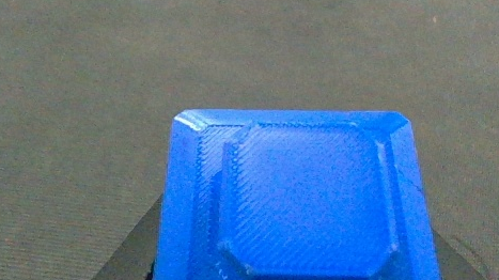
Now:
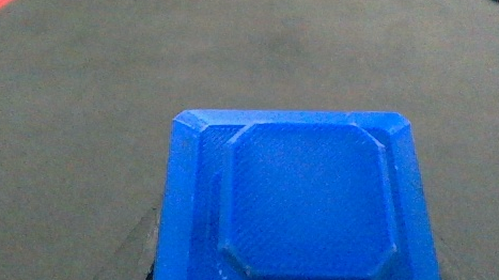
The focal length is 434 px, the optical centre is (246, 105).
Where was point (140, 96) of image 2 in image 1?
[86, 80]
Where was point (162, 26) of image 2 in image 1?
out of view
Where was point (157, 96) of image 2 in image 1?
[110, 80]
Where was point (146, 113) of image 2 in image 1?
[85, 113]
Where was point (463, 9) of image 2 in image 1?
out of view
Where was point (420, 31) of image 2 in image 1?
out of view
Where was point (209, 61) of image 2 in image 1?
[203, 18]
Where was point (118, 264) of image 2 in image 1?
on the gripper
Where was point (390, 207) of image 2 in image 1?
on the gripper
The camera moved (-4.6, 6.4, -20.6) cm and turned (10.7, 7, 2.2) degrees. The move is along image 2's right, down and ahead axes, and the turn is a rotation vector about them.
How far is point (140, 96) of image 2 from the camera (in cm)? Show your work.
Same point in image 1: (86, 80)
Lens distortion: small
Corrected for the turn = (86, 80) rotated by (-10.7, -7, -2.2) degrees = (22, 170)
Disparity in x = 22 - 140 = -118 px
Pixels from centre = 22 - 246 = -224 px
Depth = (focal length * move right - pixels from centre * move ahead) / disparity = (434 * (-4.6) - (-224) * (-20.6)) / (-118) = (-1996.4 - 4614.4) / (-118) = -6610.8 / (-118) = 56.0 cm
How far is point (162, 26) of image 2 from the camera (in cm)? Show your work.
Same point in image 1: out of view, so can't triangulate
Depth ~ 77.6 cm
